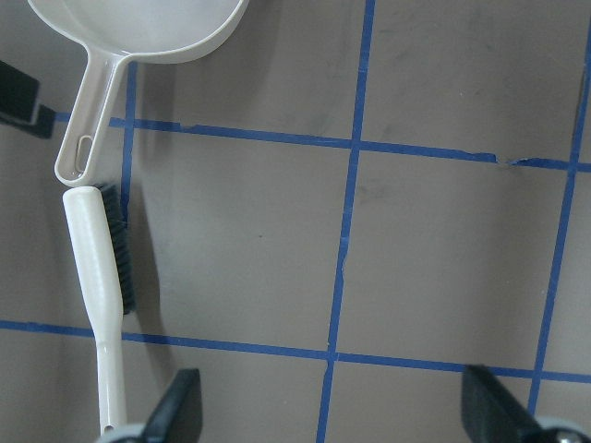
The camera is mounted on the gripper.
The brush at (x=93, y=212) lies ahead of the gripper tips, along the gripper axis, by 25.8 cm.
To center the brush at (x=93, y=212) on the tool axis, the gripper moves 21.1 cm to the left and 4.1 cm up.
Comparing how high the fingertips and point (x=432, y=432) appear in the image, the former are higher.
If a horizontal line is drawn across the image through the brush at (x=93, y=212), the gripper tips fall below it.
